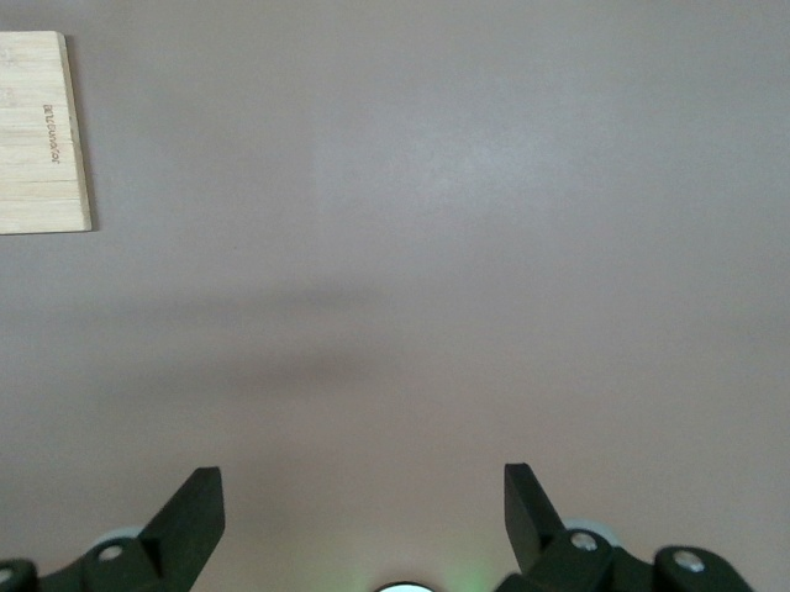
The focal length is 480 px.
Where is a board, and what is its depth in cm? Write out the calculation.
Position in the image: (42, 172)
Opposite edges: (39, 32), (45, 232)
Apparent size = sqrt((45 - 39)**2 + (232 - 32)**2) = 200 px
Actual size ~ 23.9 cm
Distance = focal length * actual size / apparent size = 480 * 23.9 / 200 = 57.4 cm
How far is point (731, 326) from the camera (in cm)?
65.9
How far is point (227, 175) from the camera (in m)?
0.619
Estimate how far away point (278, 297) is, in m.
0.646
